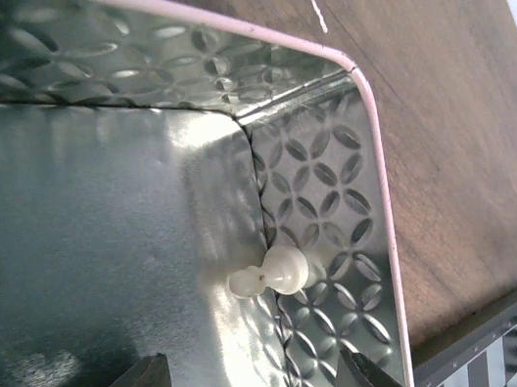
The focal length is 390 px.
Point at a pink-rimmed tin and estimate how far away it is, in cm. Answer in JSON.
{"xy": [326, 195], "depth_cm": 10.8}
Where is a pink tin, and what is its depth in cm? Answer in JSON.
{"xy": [380, 186], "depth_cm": 9.5}
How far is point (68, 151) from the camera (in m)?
0.091
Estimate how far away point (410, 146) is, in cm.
21.2
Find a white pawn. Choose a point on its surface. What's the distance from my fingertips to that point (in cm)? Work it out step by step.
Where the fingertips would meet: pixel (254, 377), depth ≈ 9.5 cm
White pawn: pixel (272, 276), depth ≈ 11.5 cm
Ahead = object depth − fingertip depth = 11.5 − 9.5 = 2.0 cm
Right of the fingertips ≈ 0.6 cm
Down from the fingertips ≈ -2.3 cm
Total distance = √(ahead² + right² + down²) = √(2.0² + 0.6² + (-2.3)²) = 3.1 cm
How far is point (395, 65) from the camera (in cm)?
20.5
